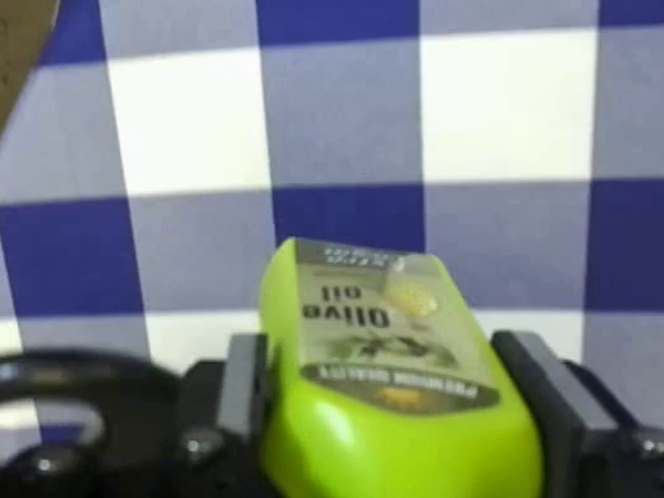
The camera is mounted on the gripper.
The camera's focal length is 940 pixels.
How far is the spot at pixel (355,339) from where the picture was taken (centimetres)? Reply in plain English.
The distance from the camera to the spot at pixel (355,339) is 15.9 centimetres.
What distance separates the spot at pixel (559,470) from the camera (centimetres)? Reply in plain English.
In this image, the depth of the spot at pixel (559,470) is roughly 14.4 centimetres.
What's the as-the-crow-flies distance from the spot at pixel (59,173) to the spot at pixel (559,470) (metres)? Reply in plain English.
From the spot at pixel (59,173) to the spot at pixel (559,470) it is 0.183 metres.
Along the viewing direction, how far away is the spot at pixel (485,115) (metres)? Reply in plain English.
The distance from the camera to the spot at pixel (485,115) is 0.260 metres.
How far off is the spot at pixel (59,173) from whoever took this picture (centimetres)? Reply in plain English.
Along the camera's viewing axis, the spot at pixel (59,173) is 27.5 centimetres out.
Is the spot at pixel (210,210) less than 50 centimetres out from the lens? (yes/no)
yes
